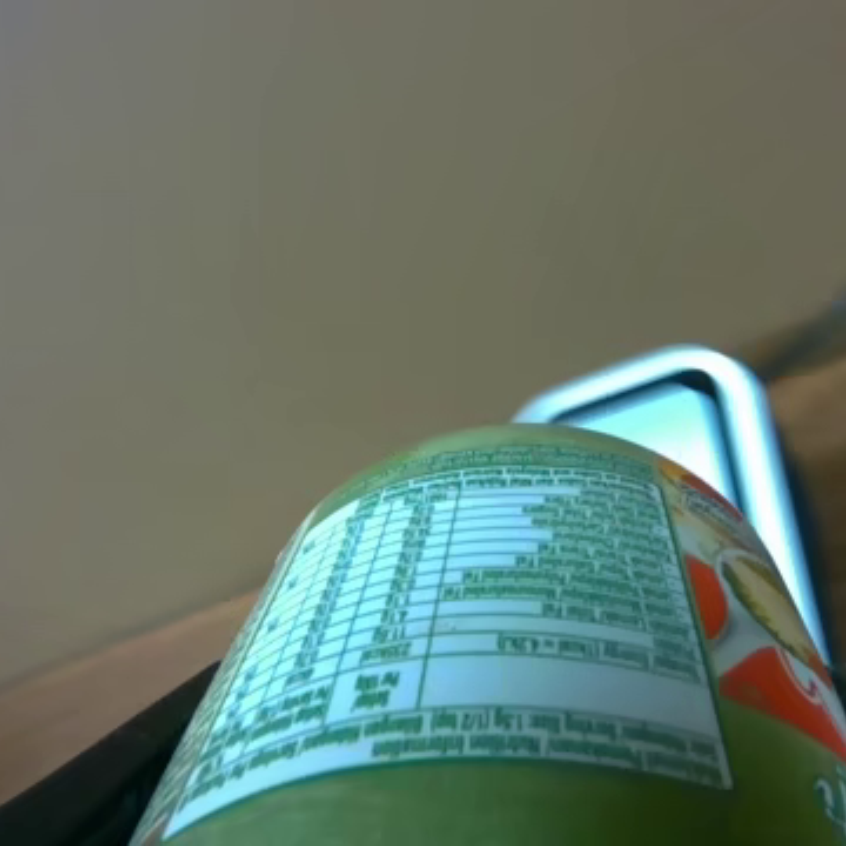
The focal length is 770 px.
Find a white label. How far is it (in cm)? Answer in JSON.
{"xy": [475, 633], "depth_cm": 6.1}
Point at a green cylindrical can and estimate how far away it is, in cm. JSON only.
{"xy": [522, 670], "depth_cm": 5.8}
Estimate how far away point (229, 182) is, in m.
0.28
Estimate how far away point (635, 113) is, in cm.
25.5
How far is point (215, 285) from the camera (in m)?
0.31
